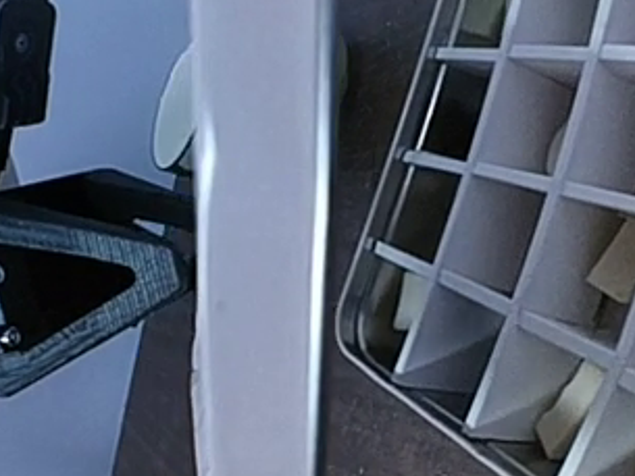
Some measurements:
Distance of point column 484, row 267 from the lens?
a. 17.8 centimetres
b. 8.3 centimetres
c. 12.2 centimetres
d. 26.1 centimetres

d.

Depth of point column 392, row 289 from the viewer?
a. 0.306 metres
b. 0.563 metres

a.

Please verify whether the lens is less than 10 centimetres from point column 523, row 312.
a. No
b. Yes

a.

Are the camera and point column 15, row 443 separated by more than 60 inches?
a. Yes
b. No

b.

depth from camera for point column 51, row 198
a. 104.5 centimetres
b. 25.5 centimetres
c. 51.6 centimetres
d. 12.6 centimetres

b.

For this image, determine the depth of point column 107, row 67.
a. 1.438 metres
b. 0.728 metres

b.

